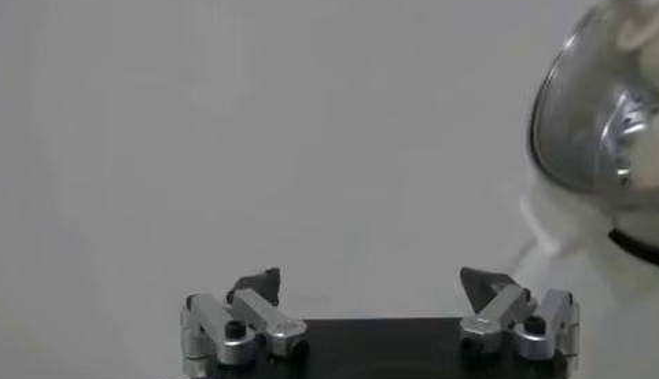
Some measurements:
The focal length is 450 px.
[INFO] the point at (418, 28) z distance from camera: 0.54 metres
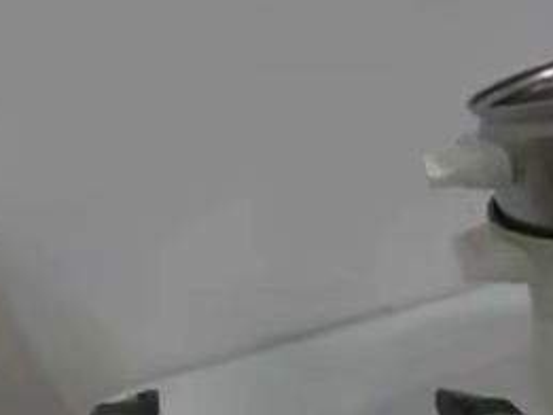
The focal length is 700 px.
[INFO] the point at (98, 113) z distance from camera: 0.73 metres
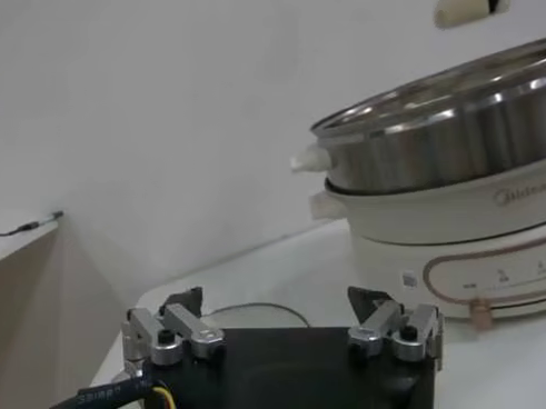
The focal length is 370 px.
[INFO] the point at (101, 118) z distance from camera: 0.69 metres
